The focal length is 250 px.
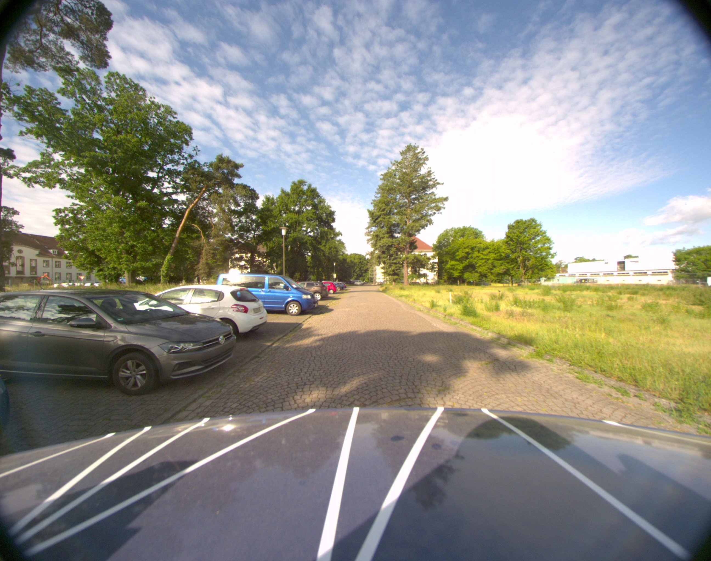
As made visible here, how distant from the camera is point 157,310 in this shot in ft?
15.9

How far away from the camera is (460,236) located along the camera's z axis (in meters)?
69.3

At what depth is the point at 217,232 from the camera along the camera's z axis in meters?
35.8

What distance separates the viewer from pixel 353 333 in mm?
8105

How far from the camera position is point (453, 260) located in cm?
5851

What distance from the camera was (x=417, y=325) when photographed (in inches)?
377

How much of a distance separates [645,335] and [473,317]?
466cm

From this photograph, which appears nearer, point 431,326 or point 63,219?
point 431,326

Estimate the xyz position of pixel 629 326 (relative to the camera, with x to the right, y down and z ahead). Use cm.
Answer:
(882, 140, 807)

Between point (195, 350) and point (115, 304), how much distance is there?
71.8 inches

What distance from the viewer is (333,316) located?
39.3 feet

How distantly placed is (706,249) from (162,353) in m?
133

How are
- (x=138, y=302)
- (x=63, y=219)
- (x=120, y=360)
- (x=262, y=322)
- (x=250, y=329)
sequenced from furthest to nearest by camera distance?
(x=63, y=219) → (x=262, y=322) → (x=250, y=329) → (x=138, y=302) → (x=120, y=360)

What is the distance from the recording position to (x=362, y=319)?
10.8 m

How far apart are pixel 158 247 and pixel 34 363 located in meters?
42.1

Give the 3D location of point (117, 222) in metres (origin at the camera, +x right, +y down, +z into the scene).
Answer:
(-29.00, -7.44, 30.29)

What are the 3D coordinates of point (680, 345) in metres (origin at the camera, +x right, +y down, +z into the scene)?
(8.33, 1.59, 6.42)

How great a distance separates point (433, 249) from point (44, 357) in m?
81.6

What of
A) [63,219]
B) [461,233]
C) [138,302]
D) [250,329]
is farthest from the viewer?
[461,233]

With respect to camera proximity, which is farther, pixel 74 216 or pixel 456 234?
pixel 456 234

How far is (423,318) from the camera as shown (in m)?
11.4

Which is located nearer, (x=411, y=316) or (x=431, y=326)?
(x=431, y=326)

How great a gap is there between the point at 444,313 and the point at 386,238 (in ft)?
137
